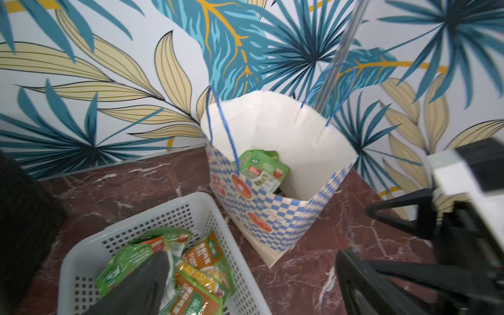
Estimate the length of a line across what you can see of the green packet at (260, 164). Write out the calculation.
Real size ≈ 14.8 cm
Edge pixels: (245, 151), (281, 182)
Size in pixels = √((281 - 245)² + (182 - 151)²) = 48 px
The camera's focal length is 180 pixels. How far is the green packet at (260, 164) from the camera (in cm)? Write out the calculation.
Depth = focal length × real size / size in pixels = 180 × 14.8 / 48 = 55.5 cm
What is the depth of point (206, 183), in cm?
55.9
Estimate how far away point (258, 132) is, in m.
0.523
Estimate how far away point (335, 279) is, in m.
0.436
